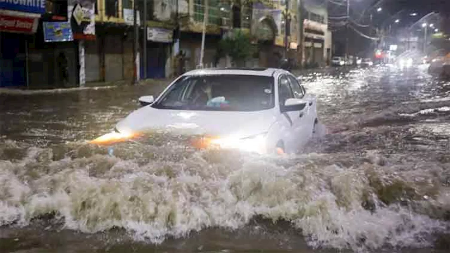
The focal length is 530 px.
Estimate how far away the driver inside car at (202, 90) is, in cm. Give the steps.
Opposite edges: (205, 79), (206, 104)
Real size ≈ 35.1 cm
Size in the image = √((206 − 205)² + (104 − 79)²) = 25 px
Distance from the camera = focal length × real size ÷ size in the image = 530 × 35.1 ÷ 25 = 744.1 cm
